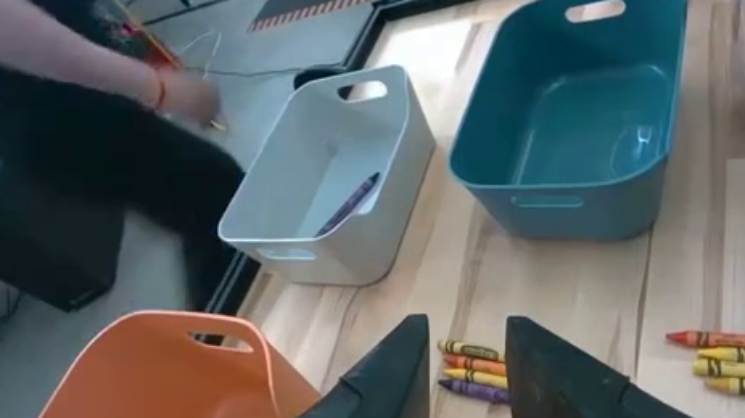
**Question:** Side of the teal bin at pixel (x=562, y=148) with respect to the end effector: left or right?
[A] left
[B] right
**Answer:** [B]

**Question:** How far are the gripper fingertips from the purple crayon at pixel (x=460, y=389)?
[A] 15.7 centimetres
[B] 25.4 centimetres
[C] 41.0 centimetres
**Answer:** [B]

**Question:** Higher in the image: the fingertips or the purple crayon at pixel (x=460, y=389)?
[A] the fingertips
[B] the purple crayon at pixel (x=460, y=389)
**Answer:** [A]

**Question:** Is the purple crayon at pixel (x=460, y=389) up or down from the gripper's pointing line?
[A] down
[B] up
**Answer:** [A]

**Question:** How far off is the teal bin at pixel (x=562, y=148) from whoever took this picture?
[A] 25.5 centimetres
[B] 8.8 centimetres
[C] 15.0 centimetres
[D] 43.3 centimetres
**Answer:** [D]

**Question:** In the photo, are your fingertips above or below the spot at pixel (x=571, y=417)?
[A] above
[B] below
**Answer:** [A]

